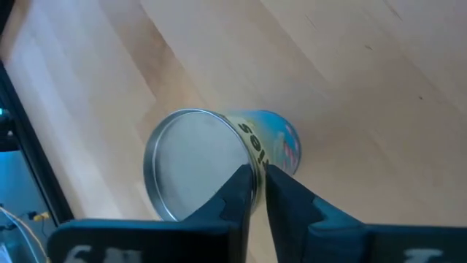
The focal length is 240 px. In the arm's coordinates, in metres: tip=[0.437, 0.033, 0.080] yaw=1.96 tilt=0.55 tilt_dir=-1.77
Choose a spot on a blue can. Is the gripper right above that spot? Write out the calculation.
Blue can: at (218, 164)
Spot straight below the gripper: (288, 158)
Gap right in the picture ≈ -0.015 m
Gap up in the picture ≈ 0.005 m, after correcting for the viewing angle (in raw pixels, the point is below the landing spot)
Picture right, in the arm's axes = (cos(yaw), sin(yaw)) = (cos(1.96), sin(1.96)) = (-0.379, 0.925)
Picture up, in the arm's axes = (-sin(yaw), cos(yaw)) = (-0.925, -0.379)
Move = gap right × picture right + gap up × picture up = -0.015 × (-0.379, 0.925) + 0.005 × (-0.925, -0.379) = (0.001, -0.016) m
Target = tip + move = (0.437, 0.033) + (0.001, -0.016) = (0.438, 0.017) m
Distance to move = √(0.001² + (-0.016)²) = 0.016 m
Lined up (within 0.02 m)? 0.016 < 0.02, so yes
